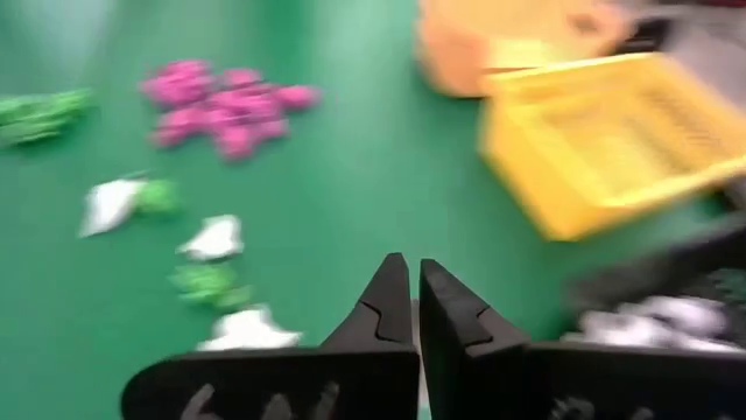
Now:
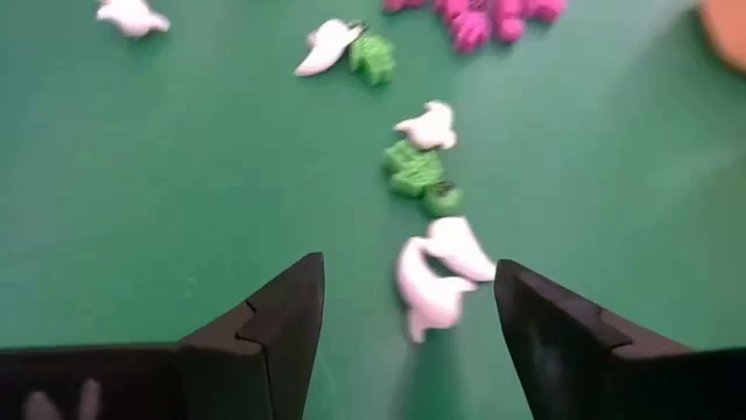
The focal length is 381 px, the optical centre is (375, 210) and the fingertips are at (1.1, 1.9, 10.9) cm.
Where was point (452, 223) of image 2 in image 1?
[243, 316]
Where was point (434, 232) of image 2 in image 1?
[229, 330]
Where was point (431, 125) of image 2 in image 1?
[212, 241]
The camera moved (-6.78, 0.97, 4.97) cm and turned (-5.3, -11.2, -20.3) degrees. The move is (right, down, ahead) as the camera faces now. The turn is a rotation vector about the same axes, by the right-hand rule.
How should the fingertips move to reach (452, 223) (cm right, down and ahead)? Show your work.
In image 1: (243, 316)
Lens distortion: small
Corrected for the turn = (243, 316) rotated by (5.3, 11.2, 20.3) degrees = (302, 239)
Shift in x = 302 - 452 = -150 px
Pixels from centre = 302 - 375 = -73 px
Depth = (focal length * move right - pixels from centre * move ahead) / shift = (381 * (-6.78) - (-73) * 4.97) / (-150) = (-2583.18 - (-362.81)) / (-150) = -2220.37 / (-150) = 14.8 cm
Right of the camera = (x - centre x) * depth / focal length = (452 - 375) * 14.8 / 381 = 3.0 cm
Down from the camera = (y - centre y) * depth / focal length = (223 - 210) * 14.8 / 381 = 0.5 cm
Offset = (right, down, depth) - fingertips = (3.0, 0.5, 14.8) - (1.1, 1.9, 10.9) = (1.9, -1.4, 3.9) cm
Would the fingertips close on that exact spot? no
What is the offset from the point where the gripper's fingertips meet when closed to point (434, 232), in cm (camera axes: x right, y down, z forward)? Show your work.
In image 1: (229, 330)
Lens distortion: small
Corrected for the turn = (229, 330) rotated by (5.3, 11.2, 20.3) degrees = (286, 246)
Shift in x = 286 - 434 = -148 px
Pixels from centre = 286 - 375 = -89 px
Depth = (focal length * move right - pixels from centre * move ahead) / shift = (381 * (-6.78) - (-89) * 4.97) / (-148) = (-2583.18 - (-442.33)) / (-148) = -2140.85 / (-148) = 14.5 cm
Right of the camera = (x - centre x) * depth / focal length = (434 - 375) * 14.5 / 381 = 2.2 cm
Down from the camera = (y - centre y) * depth / focal length = (232 - 210) * 14.5 / 381 = 0.8 cm
Offset = (right, down, depth) - fingertips = (2.2, 0.8, 14.5) - (1.1, 1.9, 10.9) = (1.1, -1.1, 3.6) cm
Would the fingertips close on that exact spot? no
